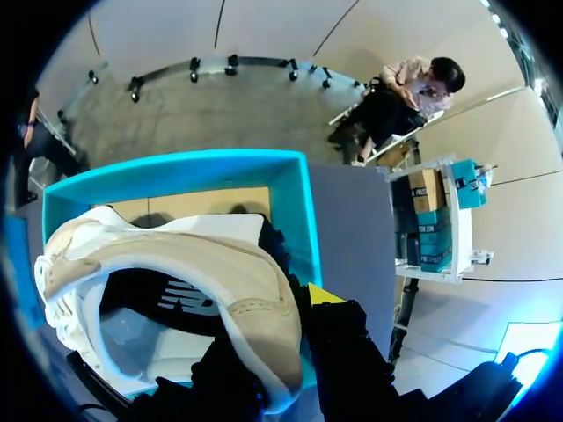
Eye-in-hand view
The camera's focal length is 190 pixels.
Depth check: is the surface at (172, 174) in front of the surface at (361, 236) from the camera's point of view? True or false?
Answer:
true
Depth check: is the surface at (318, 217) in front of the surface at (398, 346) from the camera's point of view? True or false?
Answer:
true
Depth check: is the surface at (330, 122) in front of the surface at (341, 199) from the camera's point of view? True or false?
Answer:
false
